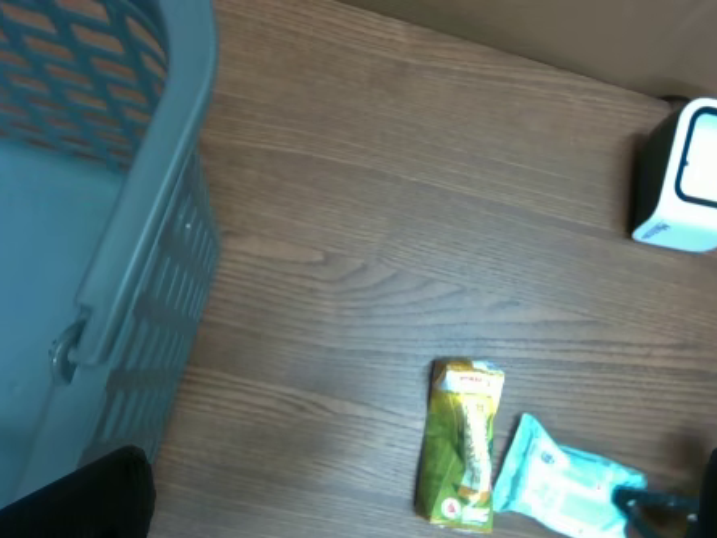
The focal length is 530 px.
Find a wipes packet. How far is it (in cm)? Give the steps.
Position in the image: (556, 484)
Endpoints: (556, 530), (585, 453)
Size in pixels = sqrt((585 - 556)^2 + (530 - 453)^2) = 82 px
Physical size: about 7.0 cm
Depth = focal length * physical size / size in pixels = 530 * 7.0 / 82 = 45.2 cm
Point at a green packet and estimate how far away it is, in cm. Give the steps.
Position in the image: (453, 490)
Endpoints: (453, 527), (466, 360)
Size in pixels = sqrt((466 - 453)^2 + (527 - 360)^2) = 168 px
Physical size: about 13.2 cm
Depth = focal length * physical size / size in pixels = 530 * 13.2 / 168 = 41.6 cm
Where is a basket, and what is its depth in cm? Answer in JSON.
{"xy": [58, 240], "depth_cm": 42.7}
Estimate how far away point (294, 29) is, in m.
0.503
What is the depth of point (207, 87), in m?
0.195
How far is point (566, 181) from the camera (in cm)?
52.2
